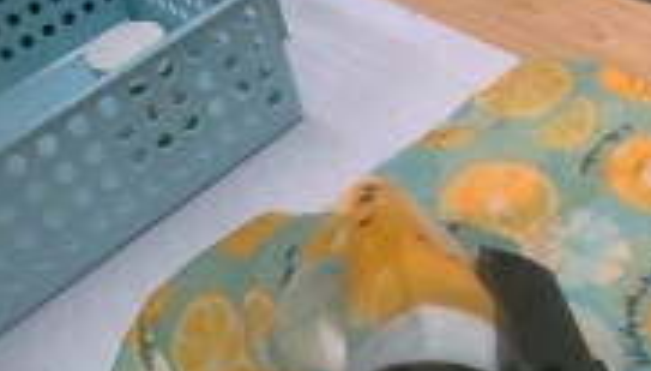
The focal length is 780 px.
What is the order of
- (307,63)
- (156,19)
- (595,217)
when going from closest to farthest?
1. (595,217)
2. (307,63)
3. (156,19)

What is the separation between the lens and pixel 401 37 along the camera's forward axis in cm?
45.4

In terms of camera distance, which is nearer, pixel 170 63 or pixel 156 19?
pixel 170 63

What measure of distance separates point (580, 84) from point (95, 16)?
0.323 metres

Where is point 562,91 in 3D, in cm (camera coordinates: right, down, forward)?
(11.4, -4.5, 37.1)

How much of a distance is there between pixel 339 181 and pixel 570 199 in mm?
110

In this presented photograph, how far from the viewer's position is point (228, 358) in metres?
0.247

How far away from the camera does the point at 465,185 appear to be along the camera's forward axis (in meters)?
0.350

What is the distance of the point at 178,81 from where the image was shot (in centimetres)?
35.9

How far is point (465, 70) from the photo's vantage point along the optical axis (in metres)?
0.417

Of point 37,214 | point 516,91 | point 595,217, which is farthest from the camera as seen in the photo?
point 516,91

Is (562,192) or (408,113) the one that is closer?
(562,192)

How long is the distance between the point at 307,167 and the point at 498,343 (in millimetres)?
306

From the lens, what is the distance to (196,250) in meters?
0.371

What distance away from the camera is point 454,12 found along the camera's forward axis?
0.491 meters

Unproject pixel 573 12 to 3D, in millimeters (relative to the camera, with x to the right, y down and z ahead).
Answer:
(147, -102, 463)

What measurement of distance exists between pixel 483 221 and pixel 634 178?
6.7cm

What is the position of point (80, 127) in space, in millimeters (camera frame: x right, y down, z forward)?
(-101, -23, 341)

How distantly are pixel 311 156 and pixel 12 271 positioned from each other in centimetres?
14.6

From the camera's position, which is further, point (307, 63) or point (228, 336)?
point (307, 63)

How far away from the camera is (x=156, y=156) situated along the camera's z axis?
37.0cm

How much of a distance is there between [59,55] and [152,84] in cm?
21.0

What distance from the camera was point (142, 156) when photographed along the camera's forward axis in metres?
0.368
